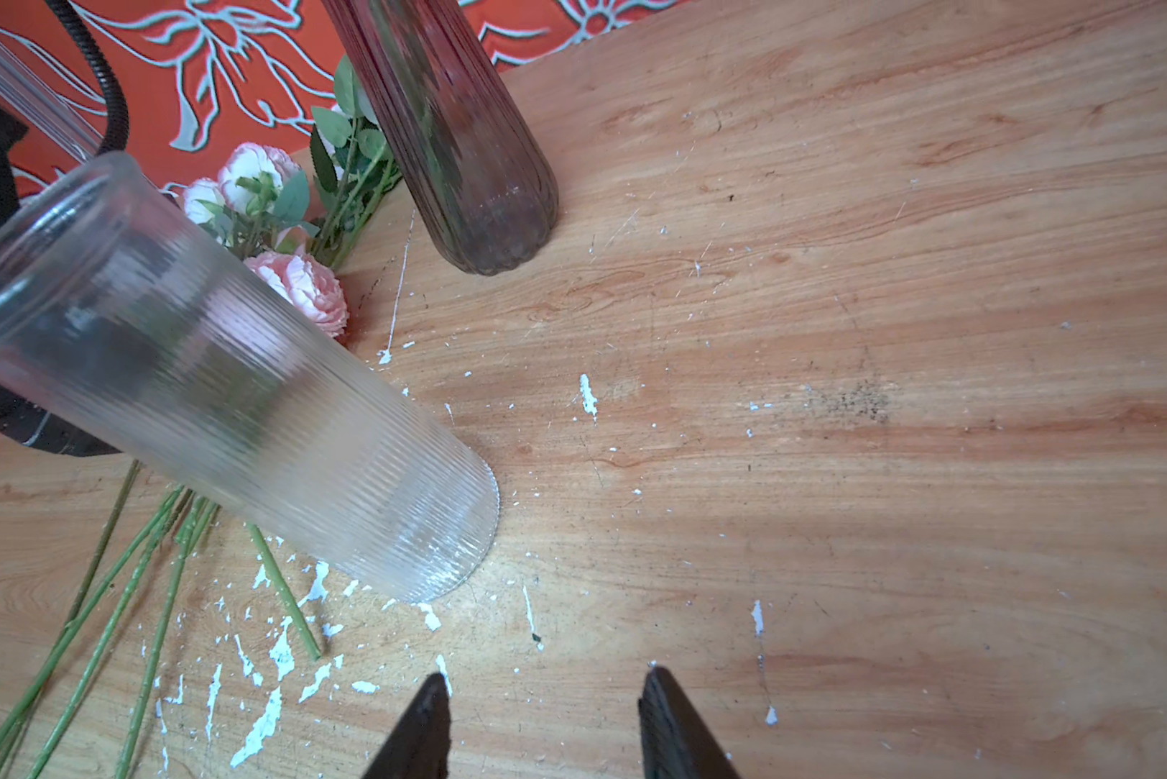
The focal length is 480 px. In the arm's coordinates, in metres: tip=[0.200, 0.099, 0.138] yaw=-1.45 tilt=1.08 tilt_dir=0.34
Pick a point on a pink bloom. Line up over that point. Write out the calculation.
Pink bloom: at (299, 277)
Spot straight below the gripper: (664, 722)
Gap right in the image ≈ -0.223 m
Gap up in the image ≈ 0.271 m
Image right, in the arm's axes = (cos(yaw), sin(yaw)) = (cos(-1.45), sin(-1.45)) = (0.121, -0.993)
Image up, in the arm's axes = (-sin(yaw), cos(yaw)) = (0.993, 0.121)
Move = gap right × image right + gap up × image up = -0.223 × (0.121, -0.993) + 0.271 × (0.993, 0.121) = (0.242, 0.254) m
Goal = tip + move = (0.200, 0.099) + (0.242, 0.254) = (0.442, 0.353) m
Length of the move = √(0.242² + 0.254²) = 0.351 m
Lined up already (within 0.02 m)? 0.351 ≥ 0.02, so no
